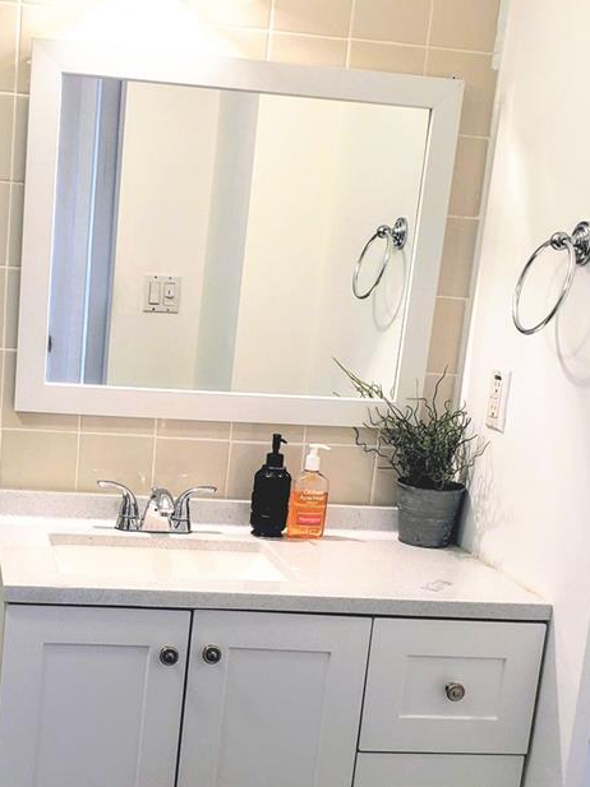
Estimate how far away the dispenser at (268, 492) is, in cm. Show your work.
Edge pixels: (279, 433), (265, 538)
Actual span ≈ 20.6 cm
Apparent span = √((279 − 265)² + (538 − 433)²) = 106 px
Focal length ≈ 1150 px
Distance from the camera = focal length × actual span / apparent span = 1150 × 20.6 / 106 = 223.5 cm
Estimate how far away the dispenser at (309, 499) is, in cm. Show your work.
Edge pixels: (315, 445), (304, 541)
Actual span ≈ 18.9 cm
Apparent span = √((315 − 304)² + (541 − 445)²) = 97 px
Distance from the camera = focal length × actual span / apparent span = 1150 × 18.9 / 97 = 224.1 cm
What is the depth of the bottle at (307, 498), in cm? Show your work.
Edge pixels: (315, 445), (304, 540)
Actual span ≈ 18.7 cm
Apparent span = √((315 − 304)² + (540 − 445)²) = 96 px
Distance from the camera = focal length × actual span / apparent span = 1150 × 18.7 / 96 = 224.0 cm
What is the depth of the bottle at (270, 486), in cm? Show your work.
Edge pixels: (279, 433), (265, 538)
Actual span ≈ 20.7 cm
Apparent span = √((279 − 265)² + (538 − 433)²) = 106 px
Distance from the camera = focal length × actual span / apparent span = 1150 × 20.7 / 106 = 224.6 cm
